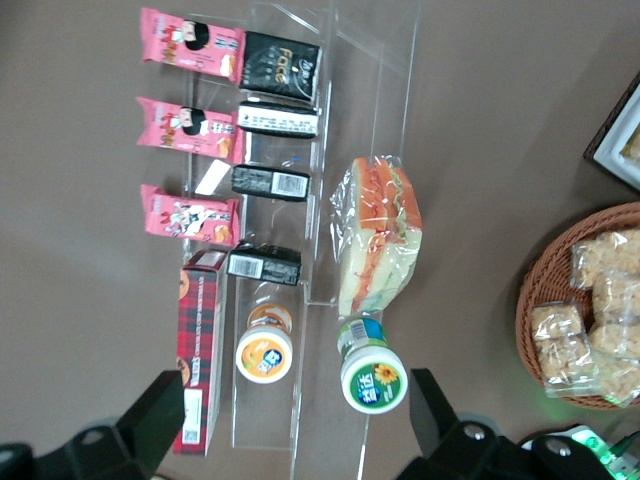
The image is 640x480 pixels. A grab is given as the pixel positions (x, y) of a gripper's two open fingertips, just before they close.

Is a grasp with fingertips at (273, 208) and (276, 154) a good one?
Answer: Yes

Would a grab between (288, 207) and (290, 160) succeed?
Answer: Yes

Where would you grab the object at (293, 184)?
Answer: [[271, 206], [276, 156]]

